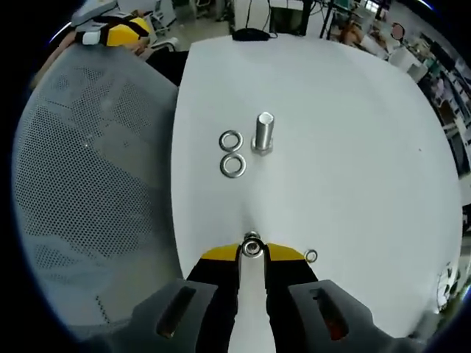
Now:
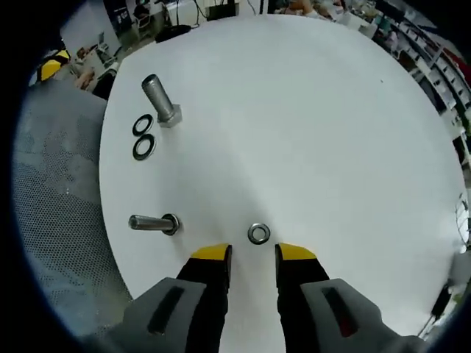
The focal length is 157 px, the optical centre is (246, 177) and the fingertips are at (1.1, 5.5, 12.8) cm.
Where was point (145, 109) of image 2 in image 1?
[231, 124]
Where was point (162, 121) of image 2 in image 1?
[256, 149]
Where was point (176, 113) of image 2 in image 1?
[270, 146]
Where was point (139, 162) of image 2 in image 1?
[226, 178]
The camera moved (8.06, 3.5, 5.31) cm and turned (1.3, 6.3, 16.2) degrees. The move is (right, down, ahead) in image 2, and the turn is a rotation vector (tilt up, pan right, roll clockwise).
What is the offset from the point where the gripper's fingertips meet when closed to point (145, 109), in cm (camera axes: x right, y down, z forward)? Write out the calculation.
Match in image 1: (231, 124)
Lens distortion: too large to triangulate
Depth ~ 18.1 cm
Right of the camera ~ -15.1 cm
Down from the camera ~ -10.0 cm
From the fingertips = (right, down, depth) - fingertips = (-15.1, -10.0, 18.1) - (1.1, 5.5, 12.8) = (-16.2, -15.5, 5.3) cm
Between the fingers? no
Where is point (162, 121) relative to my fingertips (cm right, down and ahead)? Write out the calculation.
Match in image 1: (256, 149)
Lens distortion: too large to triangulate
Depth ~ 15.9 cm
Right of the camera ~ -10.1 cm
Down from the camera ~ -6.6 cm
From the fingertips = (right, down, depth) - fingertips = (-10.1, -6.6, 15.9) - (1.1, 5.5, 12.8) = (-11.2, -12.1, 3.1) cm
Between the fingers? no
